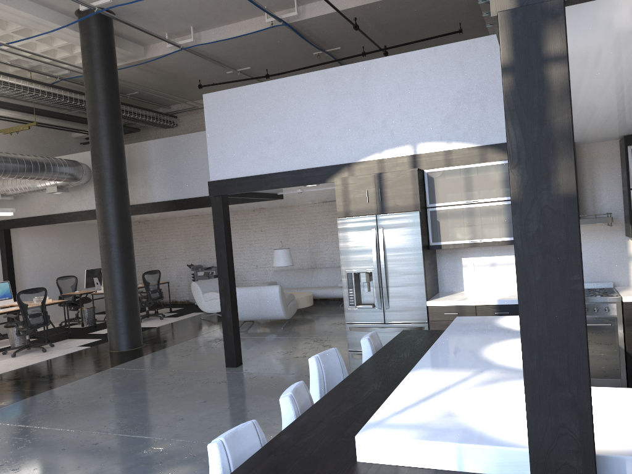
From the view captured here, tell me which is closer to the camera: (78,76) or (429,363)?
(429,363)

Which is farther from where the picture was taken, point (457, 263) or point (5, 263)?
point (5, 263)

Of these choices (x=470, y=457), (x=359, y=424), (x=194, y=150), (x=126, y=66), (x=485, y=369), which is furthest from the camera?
(x=126, y=66)

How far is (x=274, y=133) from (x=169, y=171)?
3708 millimetres

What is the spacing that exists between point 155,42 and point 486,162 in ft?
24.0

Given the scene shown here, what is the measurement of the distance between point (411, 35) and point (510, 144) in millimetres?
9786

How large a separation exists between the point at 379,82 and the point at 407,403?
15.1 ft

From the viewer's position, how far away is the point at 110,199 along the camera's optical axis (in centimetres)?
866

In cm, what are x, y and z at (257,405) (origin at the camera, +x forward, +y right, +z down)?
(538, -58, 157)

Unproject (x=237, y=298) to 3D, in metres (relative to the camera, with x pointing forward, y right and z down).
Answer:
(9.46, -1.35, 0.92)

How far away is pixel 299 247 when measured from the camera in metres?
13.0

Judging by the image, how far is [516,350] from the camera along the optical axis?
2858 millimetres

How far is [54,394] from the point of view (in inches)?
253

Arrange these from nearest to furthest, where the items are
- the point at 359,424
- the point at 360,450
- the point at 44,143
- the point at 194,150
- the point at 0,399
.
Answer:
the point at 360,450, the point at 359,424, the point at 0,399, the point at 194,150, the point at 44,143

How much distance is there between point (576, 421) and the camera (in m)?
1.39

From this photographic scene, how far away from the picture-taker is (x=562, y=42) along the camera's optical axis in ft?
4.45

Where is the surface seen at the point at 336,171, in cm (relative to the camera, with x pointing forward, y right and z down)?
(628, 23, -84)

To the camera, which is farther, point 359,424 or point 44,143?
point 44,143

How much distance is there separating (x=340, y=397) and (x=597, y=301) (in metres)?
3.17

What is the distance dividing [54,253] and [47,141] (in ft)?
8.75

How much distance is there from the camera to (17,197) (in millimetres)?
11133

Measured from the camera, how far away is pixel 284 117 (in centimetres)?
651

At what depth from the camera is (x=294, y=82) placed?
6.44 meters
